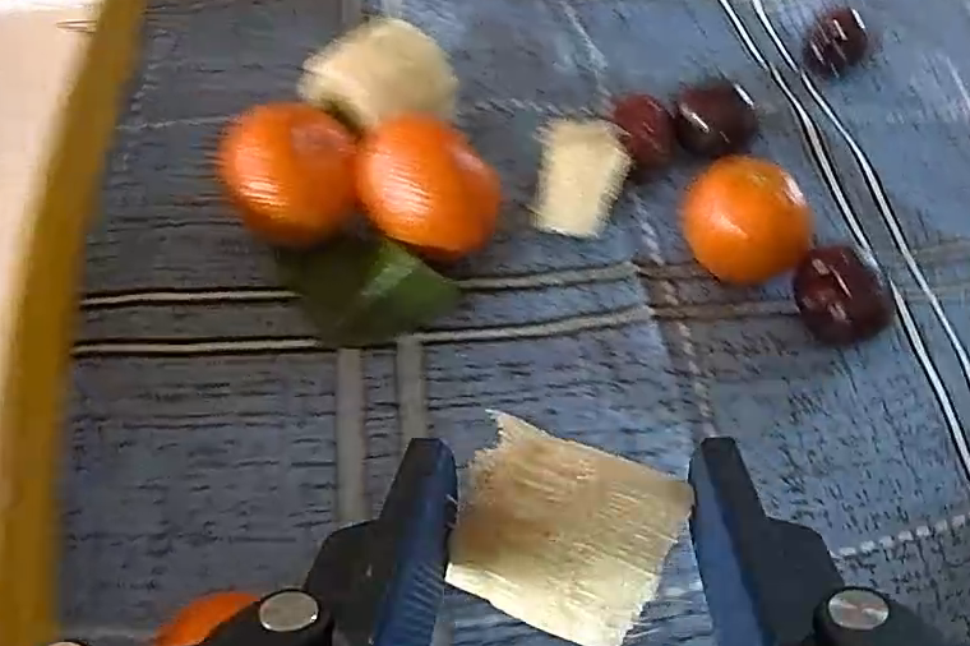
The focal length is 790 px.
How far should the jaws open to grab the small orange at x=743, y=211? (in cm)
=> I'd say 3.5 cm.
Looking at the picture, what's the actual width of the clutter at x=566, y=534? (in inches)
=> Maybe 1.3 in.
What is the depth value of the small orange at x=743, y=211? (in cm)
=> Approximately 20.1 cm.
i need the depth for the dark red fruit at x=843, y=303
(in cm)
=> Around 19.4 cm.
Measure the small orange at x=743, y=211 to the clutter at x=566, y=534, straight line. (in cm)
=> Estimated: 11.1 cm.
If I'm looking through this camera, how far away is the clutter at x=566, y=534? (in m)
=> About 0.115 m.
